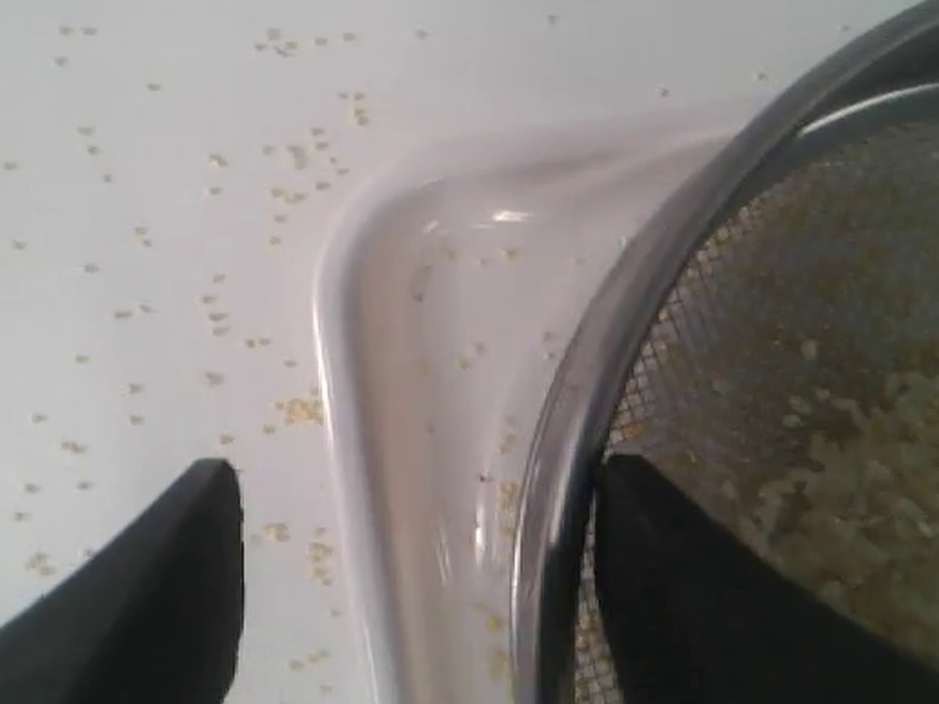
What's the depth of the sieve located at (830, 233) in this frame? (in inches) Digits only.
6.7
Find the left/right offset of the sieve located at (830, 233) relative to the tips of the gripper. (in inches) Digits only. Positive means right.
3.1
